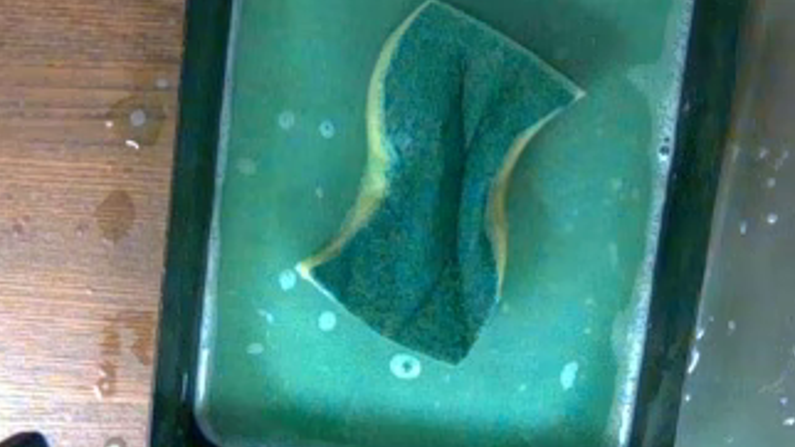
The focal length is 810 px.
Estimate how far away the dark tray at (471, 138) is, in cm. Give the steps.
Physical span ≈ 20.0 cm
Edges: (182, 112), (723, 162)
Span in pixels = √((723 - 182)² + (162 - 112)²) = 543 px
Depth = focal length · physical span / span in pixels = 810 · 20.0 / 543 = 29.8 cm
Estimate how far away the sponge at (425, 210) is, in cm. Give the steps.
Physical span ≈ 11.4 cm
Edges: (377, 330), (497, 32)
Span in pixels = √((497 - 377)² + (330 - 32)²) = 321 px
Depth = focal length · physical span / span in pixels = 810 · 11.4 / 321 = 28.8 cm
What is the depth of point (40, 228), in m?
0.310
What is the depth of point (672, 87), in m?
0.312
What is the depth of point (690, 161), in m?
0.308
